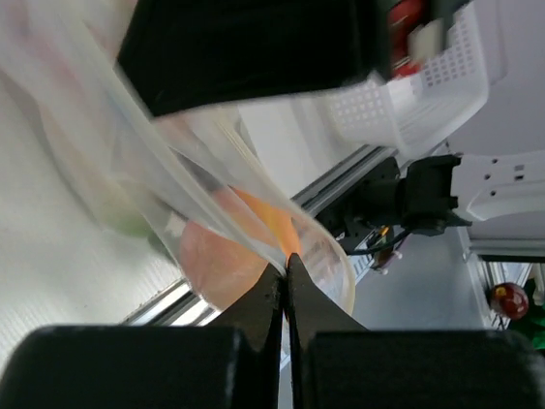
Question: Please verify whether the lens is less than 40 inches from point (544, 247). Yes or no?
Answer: yes

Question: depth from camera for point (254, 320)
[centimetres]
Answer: That's 8.3 centimetres.

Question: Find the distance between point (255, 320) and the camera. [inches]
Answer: 3.3 inches, roughly.

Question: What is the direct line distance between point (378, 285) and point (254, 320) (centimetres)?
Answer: They're about 50.8 centimetres apart.

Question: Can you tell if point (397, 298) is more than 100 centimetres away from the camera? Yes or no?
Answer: no

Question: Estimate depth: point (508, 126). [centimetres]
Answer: Roughly 64.7 centimetres from the viewpoint.

